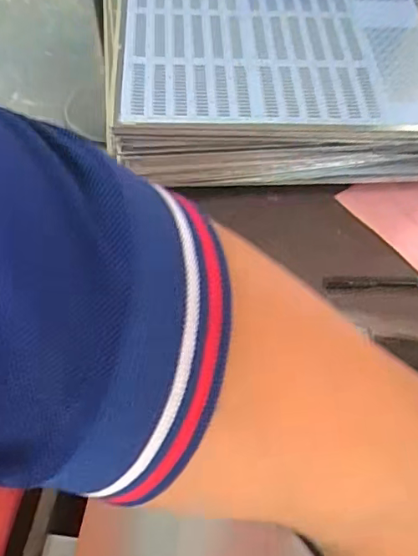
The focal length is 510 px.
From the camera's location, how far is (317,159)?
54.1cm

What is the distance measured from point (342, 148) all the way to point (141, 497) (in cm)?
47.0

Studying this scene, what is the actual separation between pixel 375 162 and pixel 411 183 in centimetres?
5.7

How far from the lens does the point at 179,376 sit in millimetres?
113

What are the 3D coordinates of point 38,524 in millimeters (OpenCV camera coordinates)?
(-121, 177, 352)

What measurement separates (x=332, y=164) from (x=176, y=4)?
0.256m

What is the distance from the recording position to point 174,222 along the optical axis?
12.4cm

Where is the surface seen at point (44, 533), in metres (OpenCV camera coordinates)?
(-0.116, 0.182, 0.350)

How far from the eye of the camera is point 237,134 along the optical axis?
50.5cm

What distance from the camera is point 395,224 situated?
546mm

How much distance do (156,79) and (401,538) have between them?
536 mm

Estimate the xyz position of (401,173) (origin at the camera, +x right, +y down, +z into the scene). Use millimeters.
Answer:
(211, -113, 564)

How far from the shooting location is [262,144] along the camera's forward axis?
0.519m

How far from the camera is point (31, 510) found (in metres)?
0.360

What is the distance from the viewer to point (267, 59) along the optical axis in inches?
22.01

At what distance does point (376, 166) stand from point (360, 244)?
0.285 feet

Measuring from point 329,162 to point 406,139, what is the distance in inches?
3.05

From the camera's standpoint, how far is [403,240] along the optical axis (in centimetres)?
53.5
